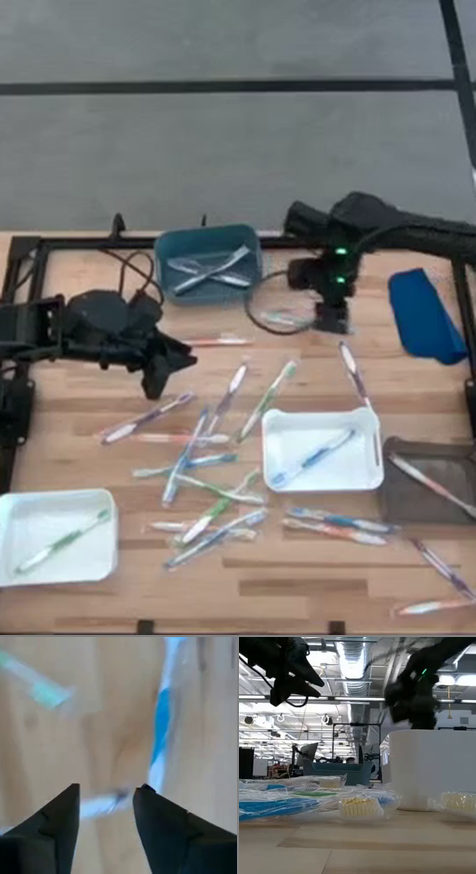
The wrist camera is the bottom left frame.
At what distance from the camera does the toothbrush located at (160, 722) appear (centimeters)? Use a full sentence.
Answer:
Relative to the camera, the toothbrush located at (160, 722) sits at a depth of 19.1 cm.
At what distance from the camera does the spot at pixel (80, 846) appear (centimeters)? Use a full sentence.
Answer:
Relative to the camera, the spot at pixel (80, 846) sits at a depth of 23.5 cm.
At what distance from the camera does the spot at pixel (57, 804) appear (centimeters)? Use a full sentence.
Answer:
Relative to the camera, the spot at pixel (57, 804) sits at a depth of 7.8 cm.
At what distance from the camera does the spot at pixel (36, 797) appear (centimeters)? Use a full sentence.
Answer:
Relative to the camera, the spot at pixel (36, 797) sits at a depth of 22.6 cm.
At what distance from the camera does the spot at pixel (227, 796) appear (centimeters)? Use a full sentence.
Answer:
Relative to the camera, the spot at pixel (227, 796) sits at a depth of 20.0 cm.
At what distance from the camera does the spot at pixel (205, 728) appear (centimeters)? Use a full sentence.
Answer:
Relative to the camera, the spot at pixel (205, 728) sits at a depth of 18.8 cm.
